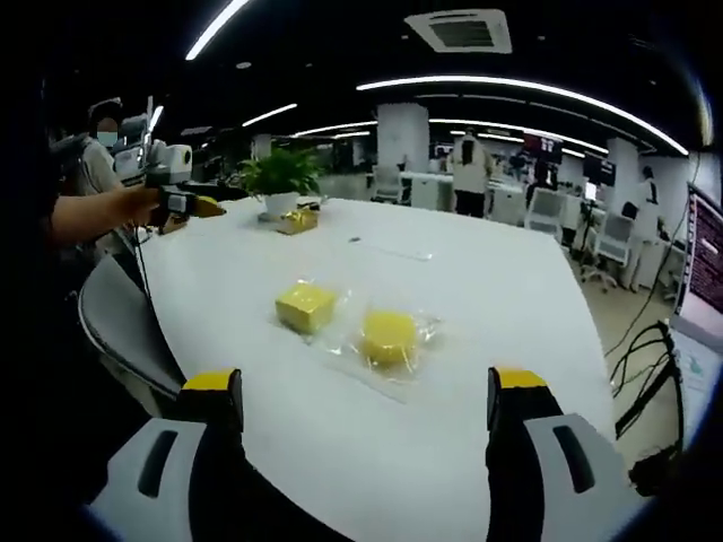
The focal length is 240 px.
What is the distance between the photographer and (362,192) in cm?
510.1

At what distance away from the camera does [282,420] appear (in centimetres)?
22.3

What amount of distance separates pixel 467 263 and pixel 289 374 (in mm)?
504

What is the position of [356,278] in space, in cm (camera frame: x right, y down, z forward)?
(-1.7, 2.5, 53.2)

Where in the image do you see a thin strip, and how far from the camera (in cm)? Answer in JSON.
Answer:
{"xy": [390, 248], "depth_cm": 68.5}

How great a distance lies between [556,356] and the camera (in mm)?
274

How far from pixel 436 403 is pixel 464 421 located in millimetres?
43

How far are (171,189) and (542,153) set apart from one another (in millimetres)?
3547

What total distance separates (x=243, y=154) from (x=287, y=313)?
592.0 cm

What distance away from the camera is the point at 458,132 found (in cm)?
498.4

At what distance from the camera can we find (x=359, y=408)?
0.246m

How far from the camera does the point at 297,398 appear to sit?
0.255 m

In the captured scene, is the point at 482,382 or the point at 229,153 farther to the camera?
the point at 229,153

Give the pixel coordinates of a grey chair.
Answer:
[119, 328]

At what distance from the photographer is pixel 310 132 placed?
5.312 meters

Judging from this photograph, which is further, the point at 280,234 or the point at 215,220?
the point at 215,220

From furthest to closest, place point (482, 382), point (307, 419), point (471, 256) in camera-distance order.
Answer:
point (471, 256) → point (482, 382) → point (307, 419)

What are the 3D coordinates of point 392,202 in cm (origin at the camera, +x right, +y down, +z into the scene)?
(42.8, -96.5, 348.3)

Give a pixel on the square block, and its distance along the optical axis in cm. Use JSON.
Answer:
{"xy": [305, 306], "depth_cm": 36.5}

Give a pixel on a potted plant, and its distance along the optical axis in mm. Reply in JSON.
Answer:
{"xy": [279, 175], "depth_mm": 883}

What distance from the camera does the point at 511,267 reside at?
566 millimetres
